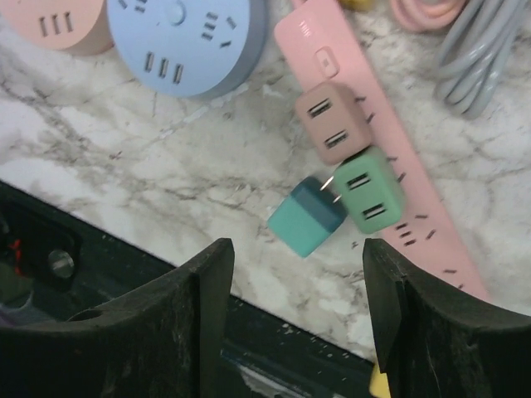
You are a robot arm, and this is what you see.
- Which side of the pink charger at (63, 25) is the inner side, facing the pink power strip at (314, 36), in the image, right or left?
[A] left
[B] right
- [B]
- Were the photo printed and hung upside down on a wall, which of the square teal plug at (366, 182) or the pink power strip would be seen nearer the ceiling?
[A] the pink power strip
[B] the square teal plug
- [B]
- Moving the square teal plug away from the photo's centre by pulling: which side is the puller on, right or left?
[A] right
[B] left
- [A]
- If the image is covered over from the bottom upward, is the pink charger hidden before the square teal plug?
[A] yes
[B] no
- [B]
- Putting the pink charger into the spot the pink power strip currently occupies means moving it which way in the image, right or left?
[A] left
[B] right
- [B]
